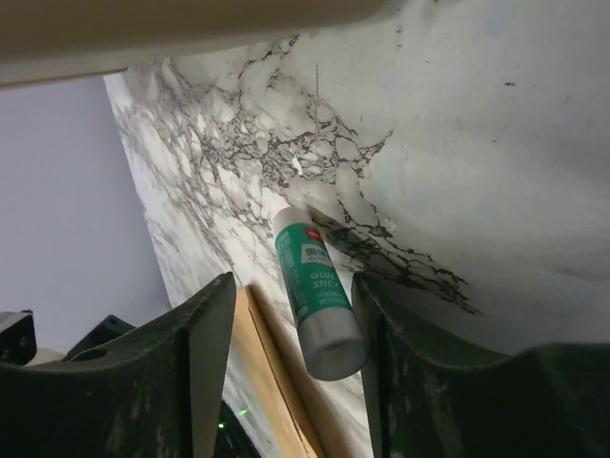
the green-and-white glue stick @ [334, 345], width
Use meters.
Around 0.019 meters across.
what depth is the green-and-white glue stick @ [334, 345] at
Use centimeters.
Approximately 10.6 centimeters.
